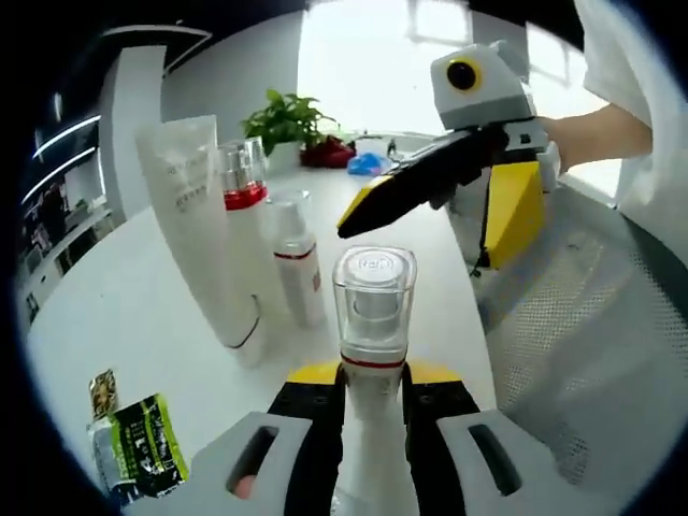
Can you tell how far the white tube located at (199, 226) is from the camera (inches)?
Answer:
That's 3.9 inches.
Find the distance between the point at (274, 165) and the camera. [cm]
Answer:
Somewhere near 80.5 centimetres.
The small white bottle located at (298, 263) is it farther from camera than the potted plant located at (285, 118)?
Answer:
Nope
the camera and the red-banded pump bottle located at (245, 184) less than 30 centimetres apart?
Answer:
Yep
